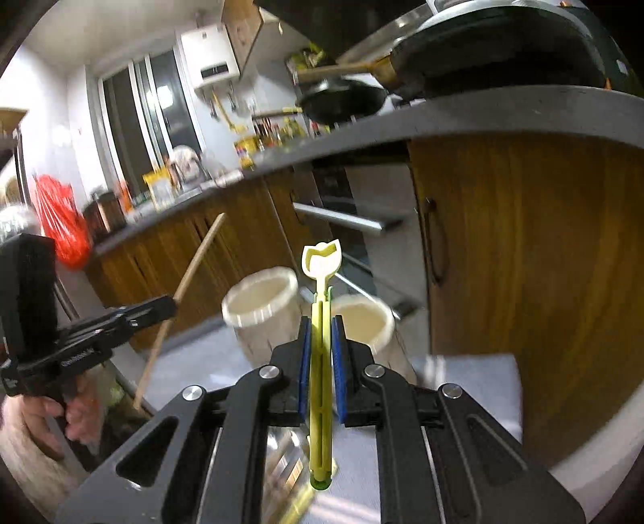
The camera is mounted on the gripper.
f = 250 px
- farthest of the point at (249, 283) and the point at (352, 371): The point at (249, 283).
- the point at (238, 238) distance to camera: 51 in.
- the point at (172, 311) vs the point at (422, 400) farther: The point at (172, 311).
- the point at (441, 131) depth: 9 in.
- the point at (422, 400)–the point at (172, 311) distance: 7 in.
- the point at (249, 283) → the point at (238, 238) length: 43 in.
